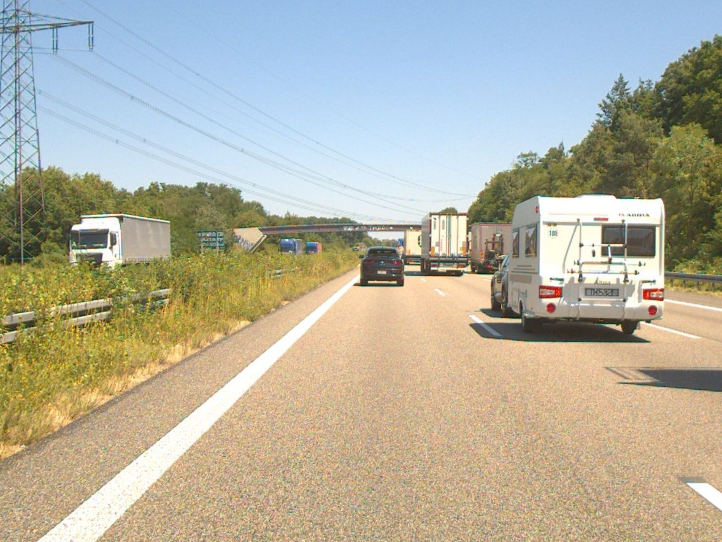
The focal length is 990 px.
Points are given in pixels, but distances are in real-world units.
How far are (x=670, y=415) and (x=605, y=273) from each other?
6885 millimetres

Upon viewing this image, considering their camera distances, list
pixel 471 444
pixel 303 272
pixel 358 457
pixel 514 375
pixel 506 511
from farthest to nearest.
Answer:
pixel 303 272 > pixel 514 375 > pixel 471 444 > pixel 358 457 > pixel 506 511

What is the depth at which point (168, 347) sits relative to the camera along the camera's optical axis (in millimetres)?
14971

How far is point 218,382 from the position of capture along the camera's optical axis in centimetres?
1180

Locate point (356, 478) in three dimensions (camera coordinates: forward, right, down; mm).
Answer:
(6745, -29, 1336)

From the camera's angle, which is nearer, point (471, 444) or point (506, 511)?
point (506, 511)

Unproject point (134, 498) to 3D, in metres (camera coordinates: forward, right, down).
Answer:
(6.21, -1.40, 1.34)

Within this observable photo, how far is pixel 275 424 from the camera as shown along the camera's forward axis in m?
8.95

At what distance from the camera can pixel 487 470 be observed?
696cm

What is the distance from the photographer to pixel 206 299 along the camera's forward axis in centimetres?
1932

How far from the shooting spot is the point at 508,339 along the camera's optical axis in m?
17.7

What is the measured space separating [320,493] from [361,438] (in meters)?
1.75

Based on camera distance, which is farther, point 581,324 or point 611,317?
point 581,324

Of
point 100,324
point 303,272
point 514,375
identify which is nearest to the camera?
point 514,375

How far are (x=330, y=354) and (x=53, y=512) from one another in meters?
9.01

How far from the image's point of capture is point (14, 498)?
6293mm

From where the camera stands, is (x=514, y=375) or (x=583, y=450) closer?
(x=583, y=450)

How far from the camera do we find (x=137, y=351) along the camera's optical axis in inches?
492

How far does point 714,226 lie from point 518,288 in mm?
37138

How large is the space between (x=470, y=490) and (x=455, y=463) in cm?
84

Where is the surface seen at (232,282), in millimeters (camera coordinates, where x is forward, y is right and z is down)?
(23186, -2967, 251)

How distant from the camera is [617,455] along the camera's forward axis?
7.48m

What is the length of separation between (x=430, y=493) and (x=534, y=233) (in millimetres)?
12263
